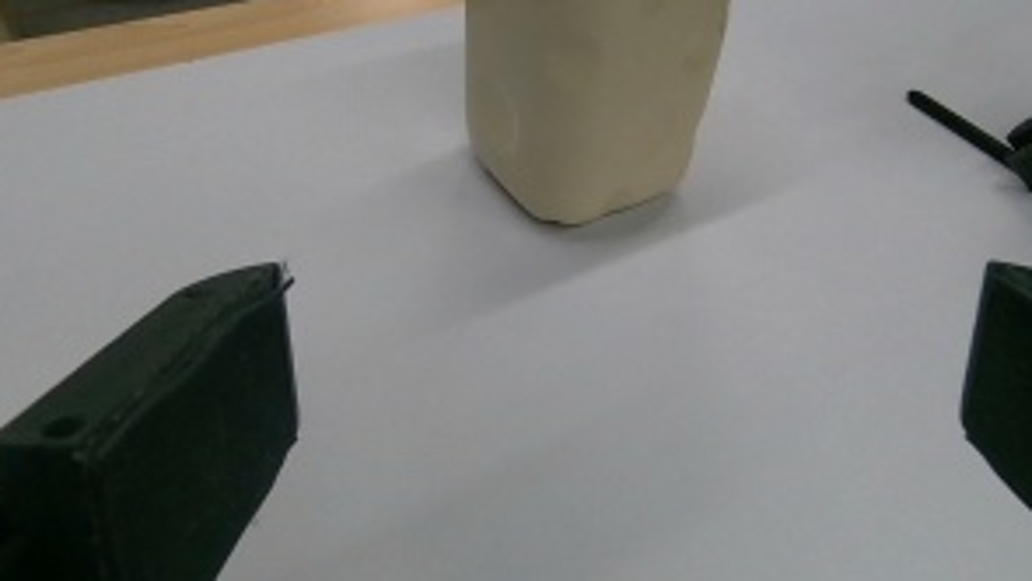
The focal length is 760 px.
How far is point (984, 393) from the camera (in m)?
0.089
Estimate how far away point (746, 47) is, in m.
0.446
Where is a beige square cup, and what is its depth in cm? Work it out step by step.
Pixel: (592, 113)
Opposite edges: (467, 56), (718, 56)
Apparent size = 718 − 467 = 251 px
Physical size ≈ 9.7 cm
Distance from the camera = focal length × physical size ÷ apparent size = 760 × 9.7 ÷ 251 = 29.4 cm
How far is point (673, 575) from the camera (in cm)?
21.3
